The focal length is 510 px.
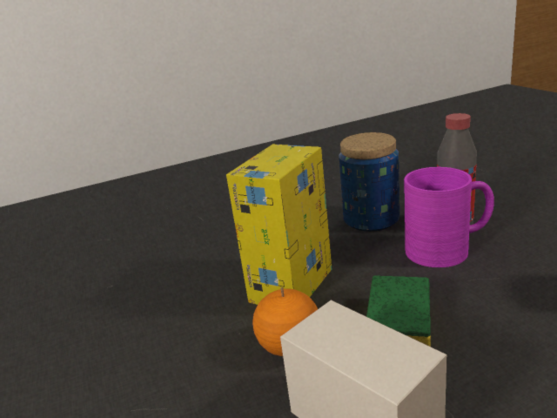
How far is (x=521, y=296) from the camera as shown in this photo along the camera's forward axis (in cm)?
56.1

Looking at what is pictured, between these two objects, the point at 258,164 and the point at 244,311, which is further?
the point at 244,311

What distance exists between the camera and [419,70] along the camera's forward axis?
4.207ft

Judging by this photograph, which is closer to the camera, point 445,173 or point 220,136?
point 445,173

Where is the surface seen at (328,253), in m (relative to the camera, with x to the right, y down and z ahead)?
(0.063, 0.057, 0.641)

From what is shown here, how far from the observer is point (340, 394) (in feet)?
1.256

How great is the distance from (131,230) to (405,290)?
482 millimetres

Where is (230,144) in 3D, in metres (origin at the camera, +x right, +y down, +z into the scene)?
(-0.110, -0.148, 1.152)

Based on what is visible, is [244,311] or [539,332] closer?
[539,332]

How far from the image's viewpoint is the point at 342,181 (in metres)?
0.730

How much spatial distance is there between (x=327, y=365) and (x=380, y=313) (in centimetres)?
14.8

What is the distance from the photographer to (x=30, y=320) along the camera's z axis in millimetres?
634

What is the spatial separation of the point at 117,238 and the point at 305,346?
1.660 feet

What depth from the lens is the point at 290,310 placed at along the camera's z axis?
0.490 m

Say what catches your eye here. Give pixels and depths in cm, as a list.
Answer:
- sponge (402, 306): 51.9 cm
- mug (441, 215): 60.1 cm
- jar (370, 181): 69.7 cm
- box (360, 369): 37.1 cm

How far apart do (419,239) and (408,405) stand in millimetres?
306

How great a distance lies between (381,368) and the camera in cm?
36.9

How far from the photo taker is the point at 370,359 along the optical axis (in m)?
0.379
